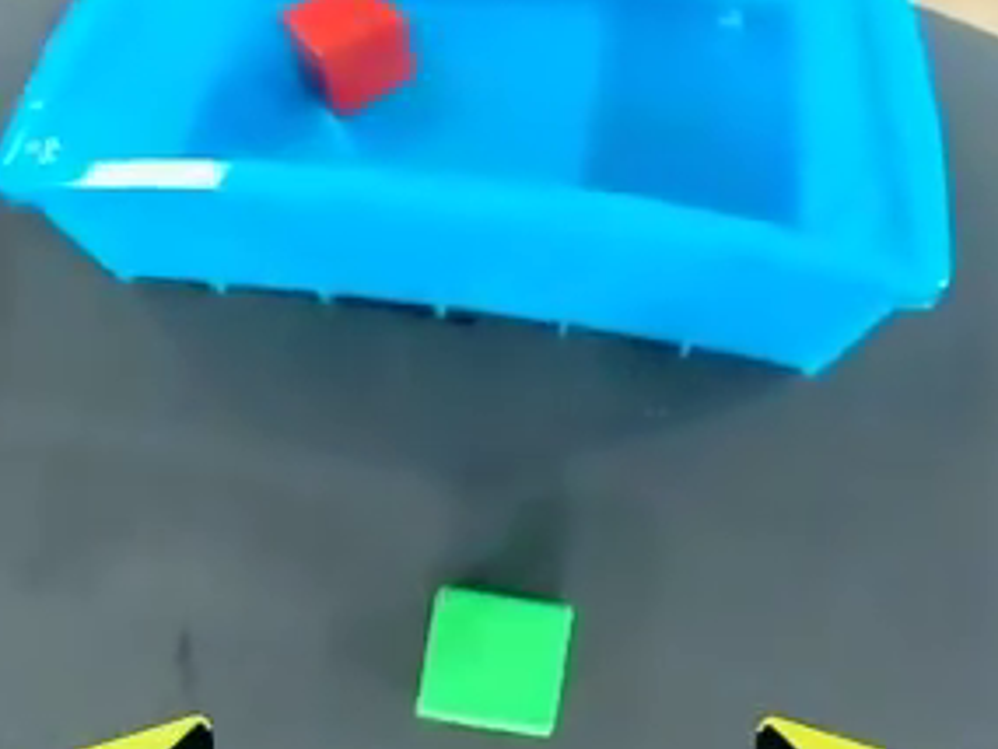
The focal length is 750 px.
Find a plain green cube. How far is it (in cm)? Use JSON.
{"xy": [491, 673], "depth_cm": 15.9}
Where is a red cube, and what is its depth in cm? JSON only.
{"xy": [351, 36], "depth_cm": 18.9}
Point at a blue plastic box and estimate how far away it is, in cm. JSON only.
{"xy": [663, 131], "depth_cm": 21.4}
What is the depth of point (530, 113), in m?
0.216
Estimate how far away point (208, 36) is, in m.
0.209
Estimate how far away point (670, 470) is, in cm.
19.6
